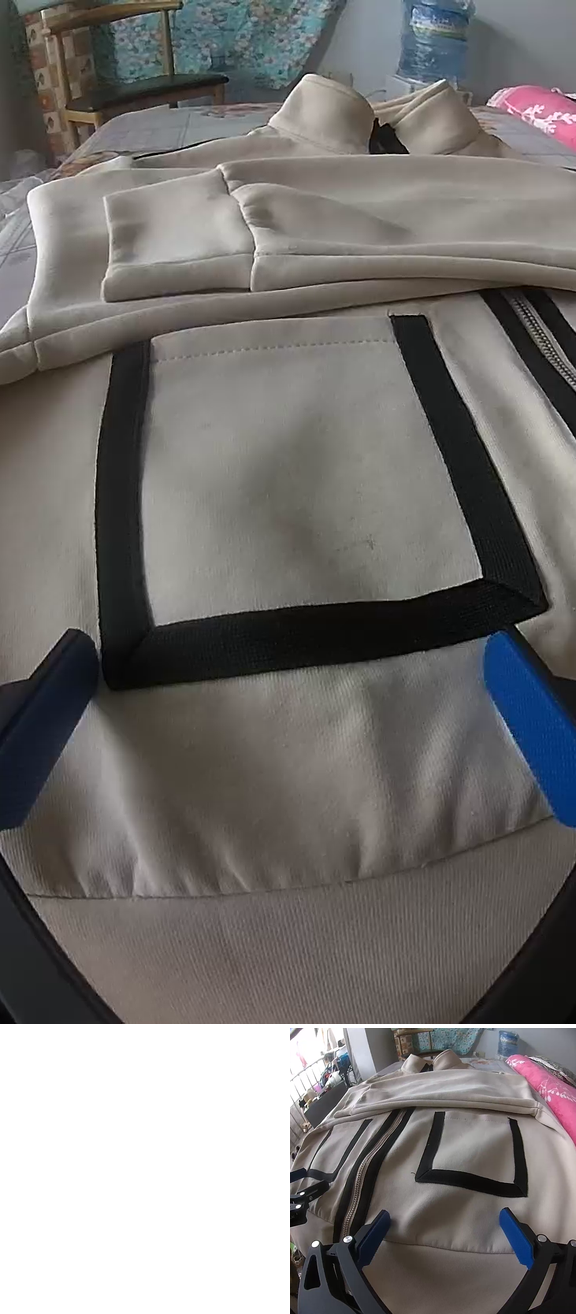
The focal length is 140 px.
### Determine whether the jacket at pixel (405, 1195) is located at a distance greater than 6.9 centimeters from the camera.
Yes

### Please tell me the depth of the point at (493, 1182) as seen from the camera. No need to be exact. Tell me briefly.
Maybe 12 centimeters.

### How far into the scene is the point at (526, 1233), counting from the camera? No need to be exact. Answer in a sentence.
It's roughly 6 centimeters from the lens.

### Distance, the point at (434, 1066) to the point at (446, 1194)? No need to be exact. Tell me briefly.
roughly 37 centimeters

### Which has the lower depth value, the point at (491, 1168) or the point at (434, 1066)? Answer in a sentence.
The point at (491, 1168) is nearer.

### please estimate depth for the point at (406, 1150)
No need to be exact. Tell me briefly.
16 centimeters.

